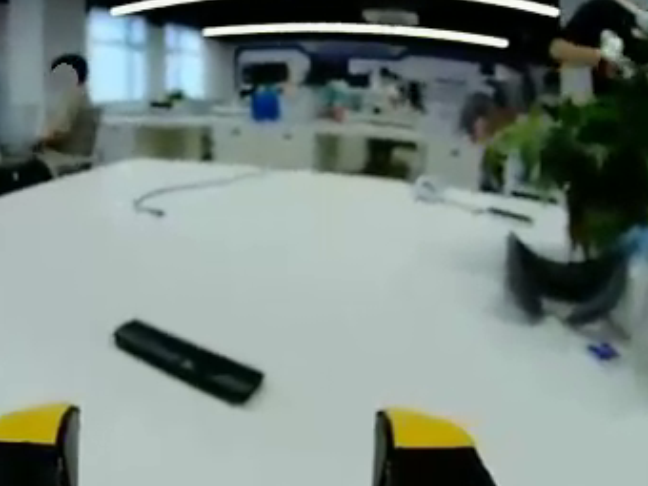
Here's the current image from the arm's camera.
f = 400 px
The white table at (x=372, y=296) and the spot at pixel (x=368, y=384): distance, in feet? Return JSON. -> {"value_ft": 0.5}
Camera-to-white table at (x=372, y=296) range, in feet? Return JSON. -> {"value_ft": 1.6}
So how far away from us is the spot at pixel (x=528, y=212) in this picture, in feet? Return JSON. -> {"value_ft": 3.1}
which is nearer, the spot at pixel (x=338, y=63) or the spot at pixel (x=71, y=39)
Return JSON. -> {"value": "spot at pixel (x=71, y=39)"}
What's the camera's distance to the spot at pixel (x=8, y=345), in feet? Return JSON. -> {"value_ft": 1.0}
